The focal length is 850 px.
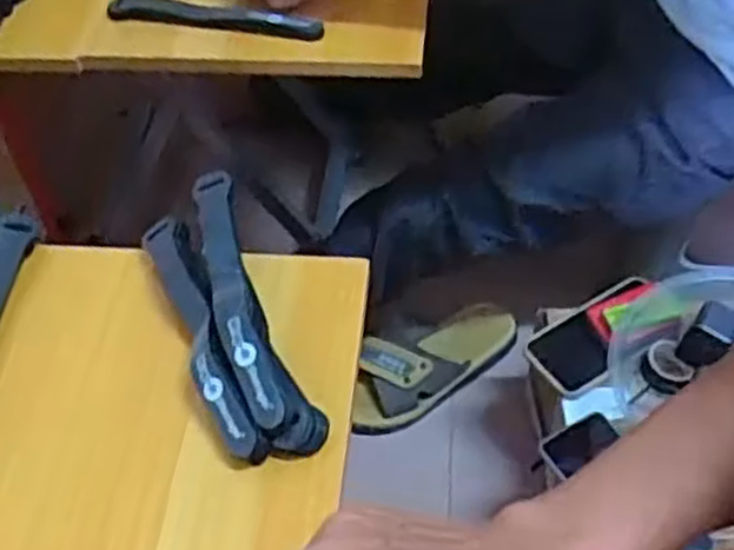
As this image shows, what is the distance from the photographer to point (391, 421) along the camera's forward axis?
1048mm

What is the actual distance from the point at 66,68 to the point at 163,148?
2.266 ft

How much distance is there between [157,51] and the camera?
107.3cm

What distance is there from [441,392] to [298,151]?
49.8cm

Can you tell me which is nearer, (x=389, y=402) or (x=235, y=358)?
(x=235, y=358)

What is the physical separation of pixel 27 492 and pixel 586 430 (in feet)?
1.77

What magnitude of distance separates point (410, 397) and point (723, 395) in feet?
2.30

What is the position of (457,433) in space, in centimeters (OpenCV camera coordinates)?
(11.2, 19.6, 105.3)

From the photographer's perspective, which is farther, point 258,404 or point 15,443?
point 15,443

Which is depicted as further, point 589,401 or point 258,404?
point 589,401

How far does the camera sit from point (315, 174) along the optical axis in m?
1.39

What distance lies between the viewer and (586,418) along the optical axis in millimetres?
854

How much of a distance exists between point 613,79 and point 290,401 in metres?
0.80

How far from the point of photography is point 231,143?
4.391 ft

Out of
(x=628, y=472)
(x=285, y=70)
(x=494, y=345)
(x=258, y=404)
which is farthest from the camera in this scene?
(x=494, y=345)

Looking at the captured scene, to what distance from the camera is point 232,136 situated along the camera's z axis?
133.2 cm

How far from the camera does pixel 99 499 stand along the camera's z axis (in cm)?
52.3

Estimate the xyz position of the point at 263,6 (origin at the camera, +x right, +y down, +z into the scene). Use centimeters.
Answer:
(-9.2, -23.9, 76.1)

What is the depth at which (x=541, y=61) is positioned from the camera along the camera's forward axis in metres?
1.20

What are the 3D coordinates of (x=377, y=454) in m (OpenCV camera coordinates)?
(0.013, 0.220, 1.047)

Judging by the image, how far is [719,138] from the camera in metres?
0.88

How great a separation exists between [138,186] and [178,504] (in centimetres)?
104.6

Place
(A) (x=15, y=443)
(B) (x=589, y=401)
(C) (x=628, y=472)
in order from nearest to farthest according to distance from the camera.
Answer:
1. (C) (x=628, y=472)
2. (A) (x=15, y=443)
3. (B) (x=589, y=401)
